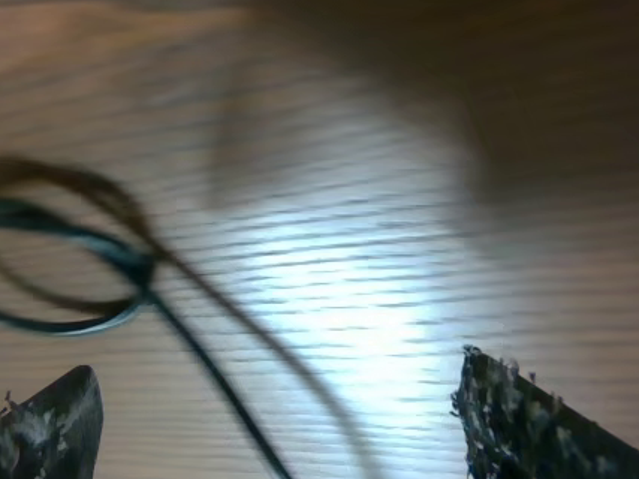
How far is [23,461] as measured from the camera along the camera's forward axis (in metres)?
0.07

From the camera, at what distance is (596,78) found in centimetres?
10.4

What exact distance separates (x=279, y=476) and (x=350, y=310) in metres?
0.07

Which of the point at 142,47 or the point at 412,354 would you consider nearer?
the point at 142,47

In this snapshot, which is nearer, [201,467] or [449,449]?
[449,449]

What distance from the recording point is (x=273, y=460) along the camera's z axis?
0.16 meters

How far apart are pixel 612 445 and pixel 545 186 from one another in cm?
6.2

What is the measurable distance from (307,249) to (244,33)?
0.180 feet

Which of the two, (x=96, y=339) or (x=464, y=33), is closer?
(x=464, y=33)

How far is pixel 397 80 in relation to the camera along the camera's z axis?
10.8 cm

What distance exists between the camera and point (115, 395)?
0.16 metres

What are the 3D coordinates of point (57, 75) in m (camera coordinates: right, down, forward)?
(-0.067, -0.042, 0.116)

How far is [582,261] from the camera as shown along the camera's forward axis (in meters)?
0.12

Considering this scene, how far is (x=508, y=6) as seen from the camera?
0.10m

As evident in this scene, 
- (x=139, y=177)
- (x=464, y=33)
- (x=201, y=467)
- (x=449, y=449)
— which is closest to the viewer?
(x=464, y=33)

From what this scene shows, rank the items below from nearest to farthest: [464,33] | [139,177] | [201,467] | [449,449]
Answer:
[464,33] → [139,177] → [449,449] → [201,467]

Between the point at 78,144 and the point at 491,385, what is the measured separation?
0.11 metres

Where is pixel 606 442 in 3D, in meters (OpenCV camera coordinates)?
(0.038, 0.027, 0.068)

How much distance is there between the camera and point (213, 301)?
140mm

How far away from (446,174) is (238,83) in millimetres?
53

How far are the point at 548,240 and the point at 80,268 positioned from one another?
0.420 ft

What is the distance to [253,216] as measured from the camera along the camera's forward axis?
12.6 centimetres

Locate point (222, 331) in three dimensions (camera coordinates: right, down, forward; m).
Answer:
(-0.029, 0.028, 0.144)
